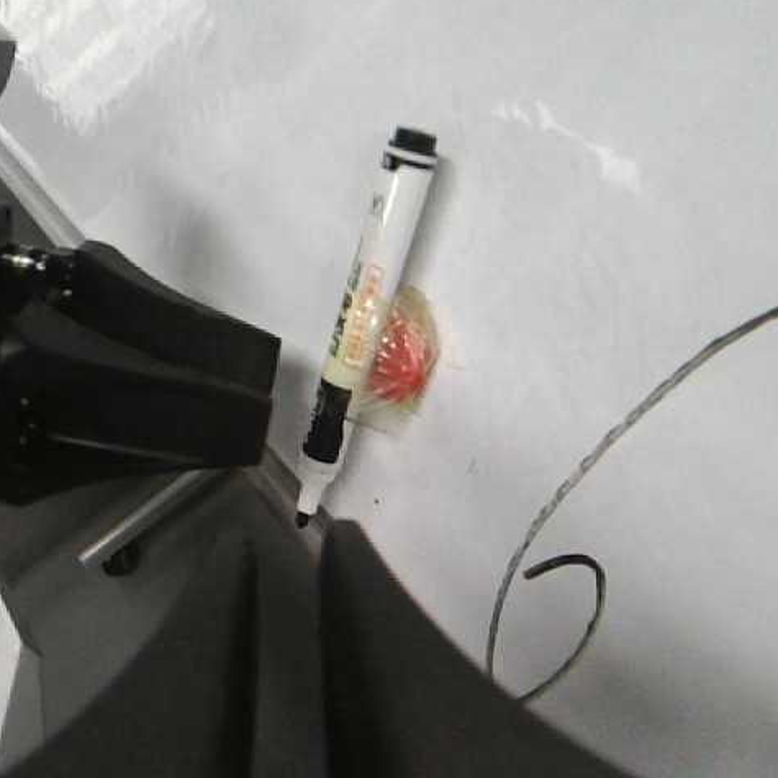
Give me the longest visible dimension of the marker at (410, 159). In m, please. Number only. 0.140
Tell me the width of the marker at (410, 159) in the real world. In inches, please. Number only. 0.6
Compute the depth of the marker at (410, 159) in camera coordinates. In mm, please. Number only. 233
